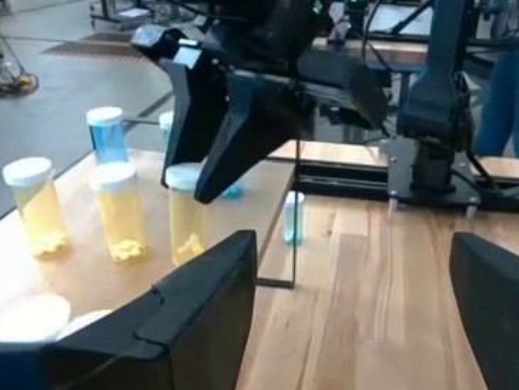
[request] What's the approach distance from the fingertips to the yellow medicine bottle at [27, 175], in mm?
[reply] 165 millimetres along the approach axis.
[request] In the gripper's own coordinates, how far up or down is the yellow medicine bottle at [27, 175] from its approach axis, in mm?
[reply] Go 40 millimetres down.
